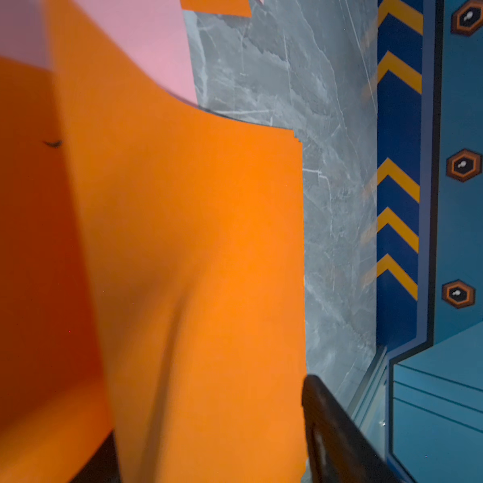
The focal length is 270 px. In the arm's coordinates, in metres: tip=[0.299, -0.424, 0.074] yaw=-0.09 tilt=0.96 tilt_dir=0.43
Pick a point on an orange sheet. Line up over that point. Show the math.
Orange sheet: at (193, 251)
Spot straight below the gripper: (148, 347)
Offset right in the picture ≈ 0.027 m
Offset up in the picture ≈ 0.041 m
Picture right, in the arm's axes = (cos(yaw), sin(yaw)) = (cos(-0.09), sin(-0.09)) = (0.996, -0.090)
Picture up, in the arm's axes = (-sin(yaw), cos(yaw)) = (0.090, 0.996)
Move = offset right · picture right + offset up · picture up = 0.027 · (0.996, -0.090) + 0.041 · (0.090, 0.996) = (0.031, 0.038) m
New position = tip + move = (0.299, -0.424) + (0.031, 0.038) = (0.330, -0.386) m
Length of the move = √(0.031² + 0.038²) = 0.049 m
Lined up before moving (within 0.02 m)? 0.049 ≥ 0.02, so no
